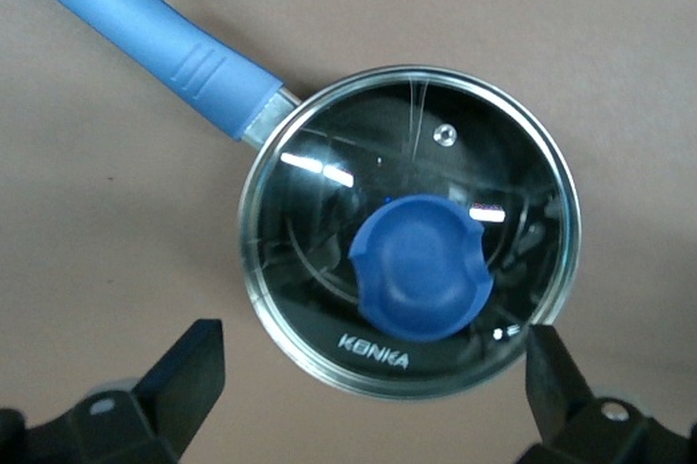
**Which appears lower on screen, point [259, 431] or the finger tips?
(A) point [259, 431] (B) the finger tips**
A

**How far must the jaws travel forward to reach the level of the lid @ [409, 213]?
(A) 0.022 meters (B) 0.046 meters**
B

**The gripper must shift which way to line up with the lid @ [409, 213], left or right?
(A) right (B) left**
A

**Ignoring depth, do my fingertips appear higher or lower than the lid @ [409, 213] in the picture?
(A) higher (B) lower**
B

